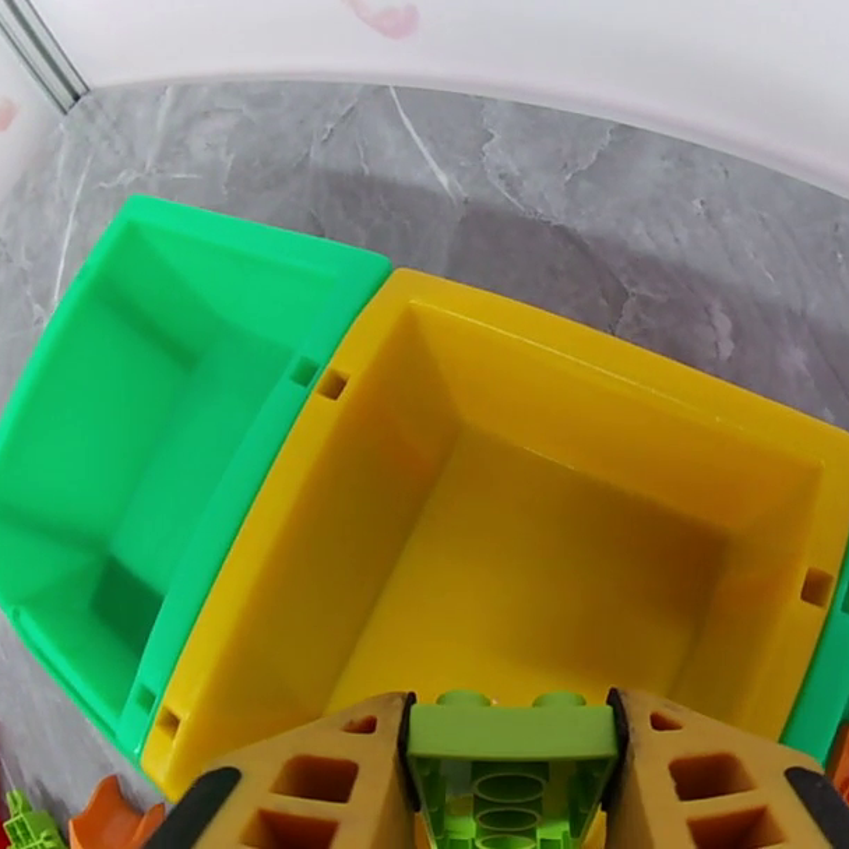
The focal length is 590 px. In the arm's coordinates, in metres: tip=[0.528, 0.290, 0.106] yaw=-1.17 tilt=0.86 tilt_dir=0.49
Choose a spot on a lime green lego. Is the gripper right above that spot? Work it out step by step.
Lime green lego: pixel (513, 733)
Where the gripper would land: (517, 719)
Error right in the image ≈ 0.000 m
Error up in the image ≈ -0.001 m
Image right, in the arm's axes = (cos(yaw), sin(yaw)) = (cos(-1.17), sin(-1.17)) = (0.390, -0.921)
Image up, in the arm's axes = (-sin(yaw), cos(yaw)) = (0.921, 0.390)
Move = error right · image right + error up · image up = 0.000 · (0.390, -0.921) + (-0.001) · (0.921, 0.390) = (-0.001, 0.000) m
Goal = tip + move = (0.528, 0.290) + (-0.001, 0.000) = (0.527, 0.290) m
Length of the move = √((-0.001)² + 0.000²) = 0.001 m
Lined up (within 0.02 m)? 0.001 < 0.02, so yes
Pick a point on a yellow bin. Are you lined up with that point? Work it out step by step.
Yellow bin: pixel (351, 560)
Where the gripper would land: (517, 719)
Error right in the image ≈ -0.050 m
Error up in the image ≈ 0.036 m
Image right, in the arm's axes = (cos(yaw), sin(yaw)) = (cos(-1.17), sin(-1.17)) = (0.390, -0.921)
Image up, in the arm's axes = (-sin(yaw), cos(yaw)) = (0.921, 0.390)
Move = error right · image right + error up · image up = -0.050 · (0.390, -0.921) + 0.036 · (0.921, 0.390) = (0.014, 0.060) m
Goal = tip + move = (0.528, 0.290) + (0.014, 0.060) = (0.542, 0.350) m
Length of the move = √(0.014² + 0.060²) = 0.062 m
Lined up (within 0.02 m)? 0.062 ≥ 0.02, so no
